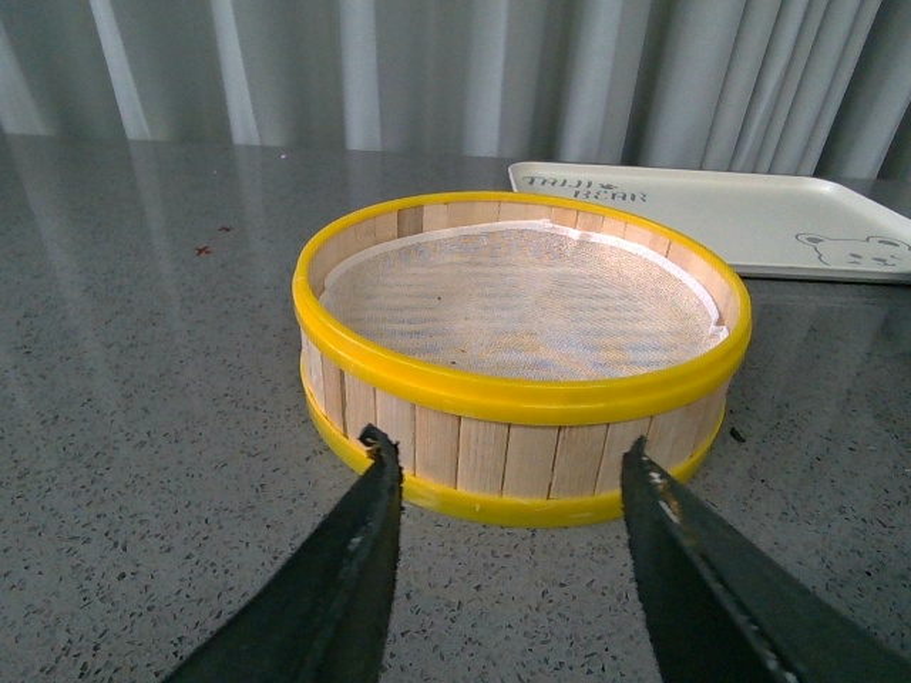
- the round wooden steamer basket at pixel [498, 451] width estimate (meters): 0.170
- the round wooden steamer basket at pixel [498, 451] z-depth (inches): 8.0
